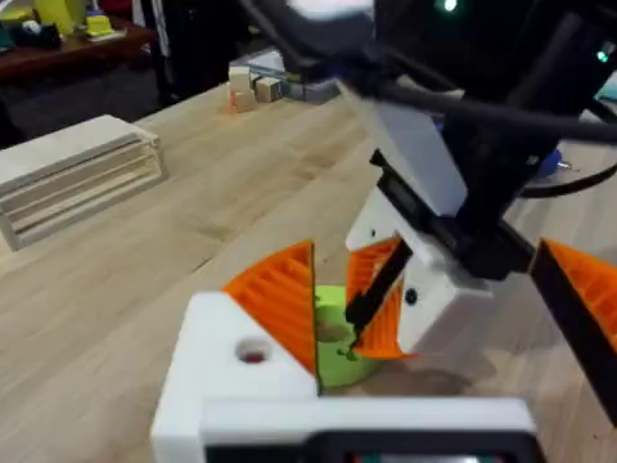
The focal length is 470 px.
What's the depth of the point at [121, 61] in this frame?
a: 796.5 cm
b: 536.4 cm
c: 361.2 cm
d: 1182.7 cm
c
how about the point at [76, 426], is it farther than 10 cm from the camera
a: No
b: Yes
b
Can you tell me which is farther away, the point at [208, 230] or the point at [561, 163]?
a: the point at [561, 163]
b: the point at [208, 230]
a
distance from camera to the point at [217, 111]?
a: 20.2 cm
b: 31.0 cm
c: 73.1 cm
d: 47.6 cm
c
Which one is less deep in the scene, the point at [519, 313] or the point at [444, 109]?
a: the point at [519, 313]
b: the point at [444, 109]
b
